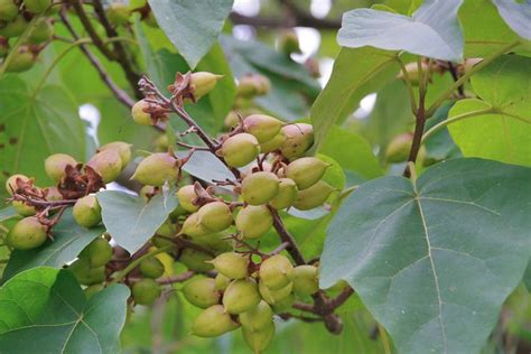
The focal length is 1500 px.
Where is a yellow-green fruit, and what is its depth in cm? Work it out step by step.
Position in the image: (213, 323)
Edge pixels: (192, 327), (231, 318)
Size in the image = √((231 − 192)² + (327 − 318)²) = 40 px
Physical size ≈ 3.4 cm
Depth = focal length × physical size ÷ size in the image = 1500 × 3.4 ÷ 40 = 127.5 cm
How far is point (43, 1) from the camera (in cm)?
138.7
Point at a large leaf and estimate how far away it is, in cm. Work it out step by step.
Position in the image: (351, 85)
Edge pixels: (314, 130), (383, 50)
Size in the image = √((383 − 314)² + (130 − 50)²) = 106 px
Physical size ≈ 8.9 cm
Depth = focal length × physical size ÷ size in the image = 1500 × 8.9 ÷ 106 = 125.9 cm
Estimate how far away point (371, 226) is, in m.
1.21
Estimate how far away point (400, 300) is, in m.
1.13
